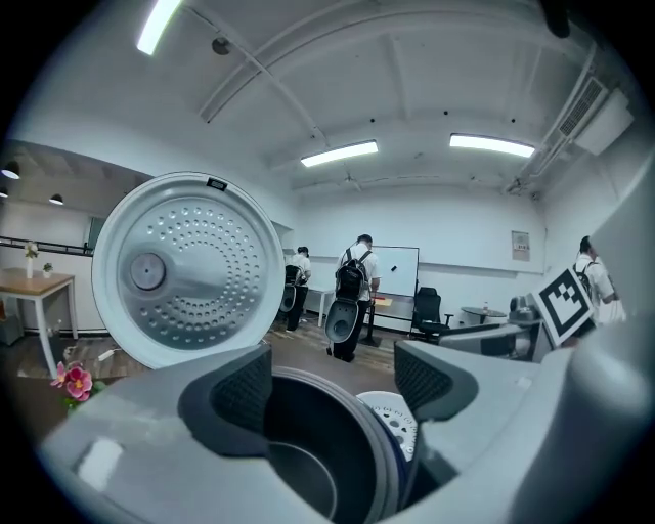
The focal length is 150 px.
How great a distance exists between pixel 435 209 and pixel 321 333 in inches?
128.55

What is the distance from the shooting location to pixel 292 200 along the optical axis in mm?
3691

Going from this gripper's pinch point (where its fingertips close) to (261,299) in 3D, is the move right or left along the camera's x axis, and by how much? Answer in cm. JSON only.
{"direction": "left", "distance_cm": 13.0}

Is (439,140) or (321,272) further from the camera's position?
(321,272)

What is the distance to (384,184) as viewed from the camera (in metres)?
2.946

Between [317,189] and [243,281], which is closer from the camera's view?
[243,281]

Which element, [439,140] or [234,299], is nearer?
[234,299]

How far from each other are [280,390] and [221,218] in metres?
0.271

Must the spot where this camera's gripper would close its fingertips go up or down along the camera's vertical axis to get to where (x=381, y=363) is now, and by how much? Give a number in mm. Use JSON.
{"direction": "down", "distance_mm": 1264}

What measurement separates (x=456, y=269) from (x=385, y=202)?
77.44 inches

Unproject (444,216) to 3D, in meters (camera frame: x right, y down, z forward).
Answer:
(2.173, -1.011, 2.547)

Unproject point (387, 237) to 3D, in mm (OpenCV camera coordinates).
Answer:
(1093, -610, 2991)

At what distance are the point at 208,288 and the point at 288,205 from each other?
12.809 feet

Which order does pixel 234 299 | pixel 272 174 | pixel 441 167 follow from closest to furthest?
pixel 234 299
pixel 441 167
pixel 272 174

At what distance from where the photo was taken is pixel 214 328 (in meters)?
0.181

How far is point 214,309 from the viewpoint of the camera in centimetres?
18.6

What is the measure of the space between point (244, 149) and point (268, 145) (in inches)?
19.24

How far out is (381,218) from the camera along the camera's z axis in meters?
3.050

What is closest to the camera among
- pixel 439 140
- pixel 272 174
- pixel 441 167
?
pixel 439 140

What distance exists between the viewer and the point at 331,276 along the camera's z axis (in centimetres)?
350.2

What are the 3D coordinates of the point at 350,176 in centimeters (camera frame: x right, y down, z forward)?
(33.0, -176.5, 269.7)

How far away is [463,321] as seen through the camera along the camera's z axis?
2.331 m

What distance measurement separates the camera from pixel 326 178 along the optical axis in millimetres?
3194

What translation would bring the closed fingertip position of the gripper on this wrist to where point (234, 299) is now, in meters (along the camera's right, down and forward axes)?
(-0.160, -0.005, 0.102)

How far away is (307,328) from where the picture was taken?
2.868m

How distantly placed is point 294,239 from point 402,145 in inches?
124.34

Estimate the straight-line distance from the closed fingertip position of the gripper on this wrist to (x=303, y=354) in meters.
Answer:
0.612
